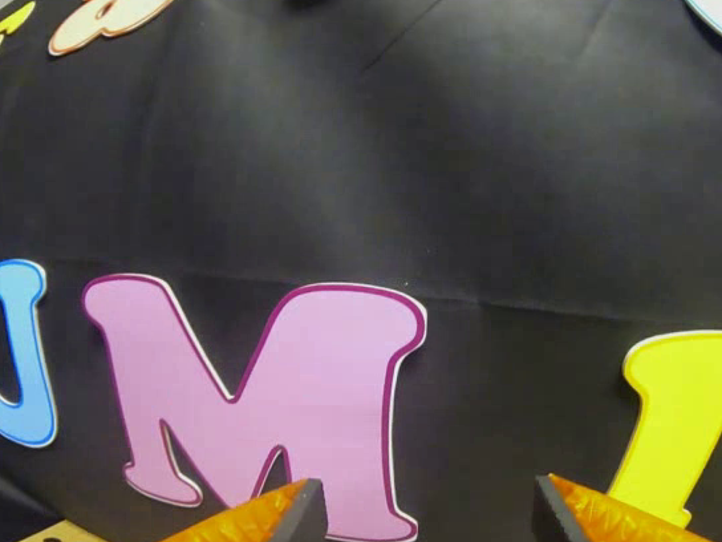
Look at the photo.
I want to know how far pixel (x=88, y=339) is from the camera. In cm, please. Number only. 39.5
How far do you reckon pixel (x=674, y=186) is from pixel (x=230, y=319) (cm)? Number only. 39.5
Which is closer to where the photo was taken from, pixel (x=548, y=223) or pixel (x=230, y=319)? pixel (x=548, y=223)
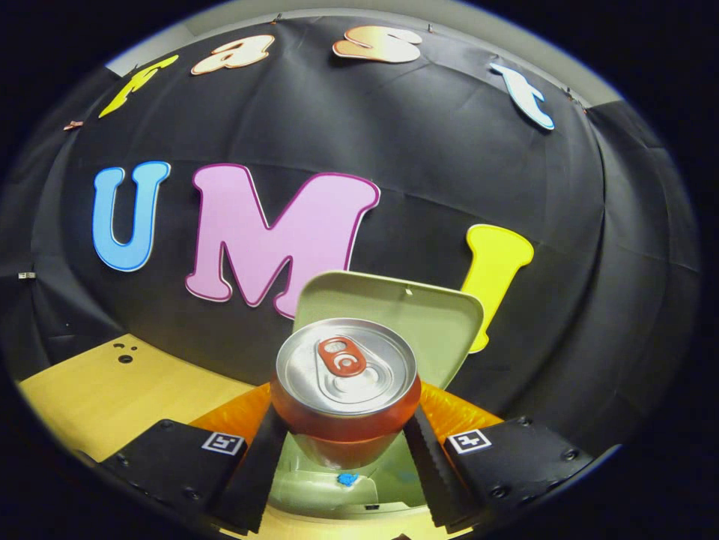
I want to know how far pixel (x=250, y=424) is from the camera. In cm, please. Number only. 7.6
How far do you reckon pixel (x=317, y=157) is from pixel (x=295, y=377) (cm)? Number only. 38.9
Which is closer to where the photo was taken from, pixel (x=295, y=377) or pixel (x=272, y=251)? pixel (x=295, y=377)
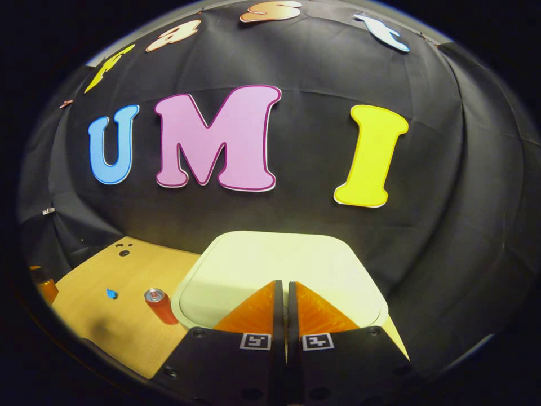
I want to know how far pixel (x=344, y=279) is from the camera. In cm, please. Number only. 17.7
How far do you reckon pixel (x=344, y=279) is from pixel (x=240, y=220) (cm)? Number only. 38.5
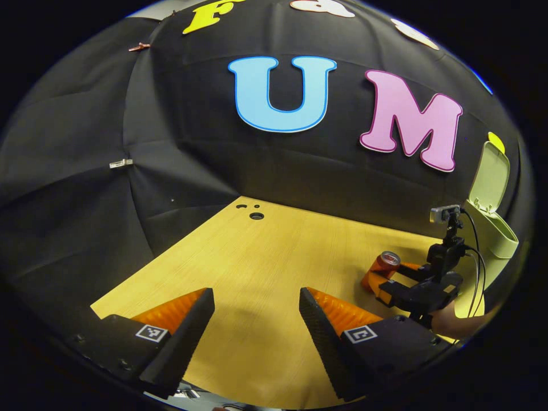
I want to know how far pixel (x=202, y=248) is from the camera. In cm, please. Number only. 47.2
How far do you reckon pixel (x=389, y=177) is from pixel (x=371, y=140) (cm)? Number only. 14.7
